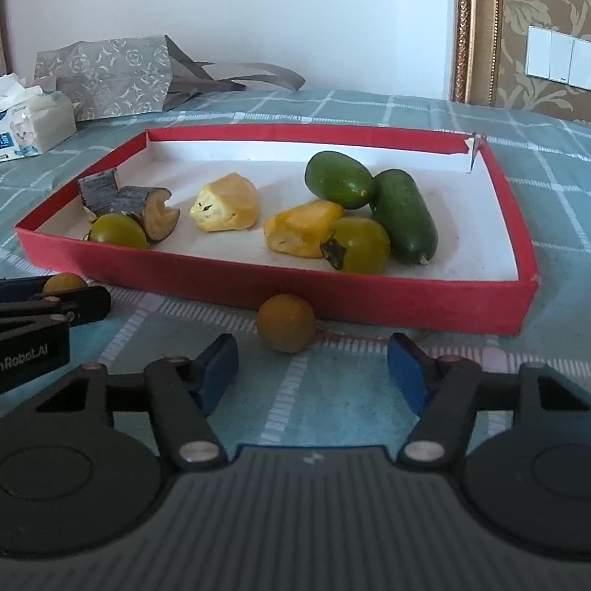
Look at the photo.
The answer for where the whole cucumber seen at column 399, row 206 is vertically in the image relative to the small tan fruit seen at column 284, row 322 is up.
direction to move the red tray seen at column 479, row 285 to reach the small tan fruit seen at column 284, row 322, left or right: left
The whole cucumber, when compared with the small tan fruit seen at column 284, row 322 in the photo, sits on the right.
